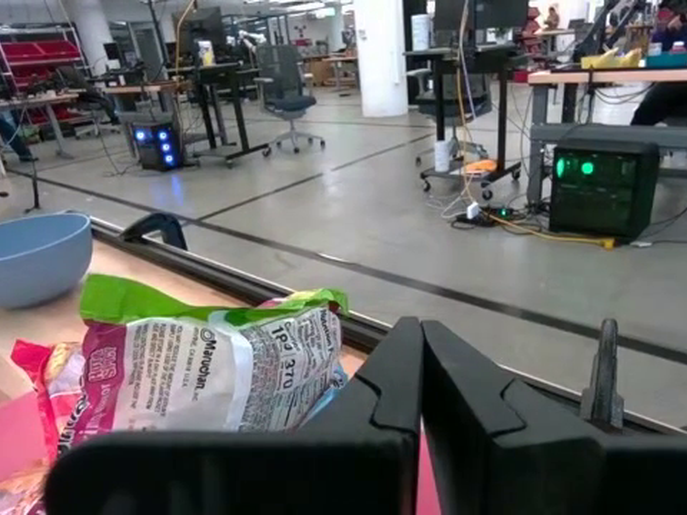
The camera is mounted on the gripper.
Prompt: Does the spot at (62, 186) lie farther from the camera than the spot at (398, 211)?
Response: Yes.

Prompt: Where along the depth axis is the spot at (36, 458), counting from the camera (feet)?
Response: 0.9

Prompt: For my depth test, please say which of the spot at (66, 195) and the spot at (12, 429) is the farther object.
Response: spot at (66, 195)

